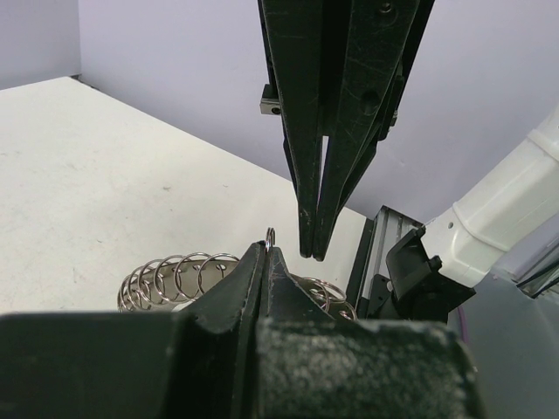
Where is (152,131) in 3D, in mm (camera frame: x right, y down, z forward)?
(-244, -160, 666)

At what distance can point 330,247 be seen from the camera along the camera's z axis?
556 mm

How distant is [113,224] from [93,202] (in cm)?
5.4

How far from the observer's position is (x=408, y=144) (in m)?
0.613

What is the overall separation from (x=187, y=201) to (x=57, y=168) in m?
0.196

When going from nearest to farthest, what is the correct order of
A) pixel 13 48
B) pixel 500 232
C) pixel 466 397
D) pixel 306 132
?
pixel 466 397 → pixel 306 132 → pixel 500 232 → pixel 13 48

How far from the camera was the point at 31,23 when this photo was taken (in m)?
0.629

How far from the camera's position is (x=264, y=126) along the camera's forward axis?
0.693m

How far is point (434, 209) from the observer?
658 mm

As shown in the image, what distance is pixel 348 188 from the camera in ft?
0.531

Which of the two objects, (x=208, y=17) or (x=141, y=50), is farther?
(x=141, y=50)

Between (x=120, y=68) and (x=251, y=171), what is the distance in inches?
15.01

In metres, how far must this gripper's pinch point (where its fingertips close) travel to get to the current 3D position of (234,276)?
0.045

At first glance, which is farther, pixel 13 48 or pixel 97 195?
pixel 13 48

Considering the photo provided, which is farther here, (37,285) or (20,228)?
(20,228)

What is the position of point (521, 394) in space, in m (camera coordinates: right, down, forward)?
(0.315, 0.234, 0.440)

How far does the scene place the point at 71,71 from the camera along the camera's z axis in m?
0.756

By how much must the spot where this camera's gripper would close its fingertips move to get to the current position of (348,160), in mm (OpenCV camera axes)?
(36, -40, 0)

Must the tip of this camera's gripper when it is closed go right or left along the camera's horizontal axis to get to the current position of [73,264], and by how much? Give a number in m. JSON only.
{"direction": "left", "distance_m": 0.230}

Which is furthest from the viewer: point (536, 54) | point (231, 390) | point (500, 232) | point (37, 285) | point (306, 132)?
point (536, 54)

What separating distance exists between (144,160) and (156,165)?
2.3 cm

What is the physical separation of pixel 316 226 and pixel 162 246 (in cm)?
33.4

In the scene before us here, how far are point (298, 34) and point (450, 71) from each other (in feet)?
1.667

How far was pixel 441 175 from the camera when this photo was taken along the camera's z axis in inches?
24.41

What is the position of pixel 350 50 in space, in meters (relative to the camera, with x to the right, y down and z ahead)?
(0.027, -0.060, 0.125)

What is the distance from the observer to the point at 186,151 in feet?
2.123

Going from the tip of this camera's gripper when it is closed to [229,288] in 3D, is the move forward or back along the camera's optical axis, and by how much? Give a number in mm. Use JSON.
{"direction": "back", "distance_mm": 55}
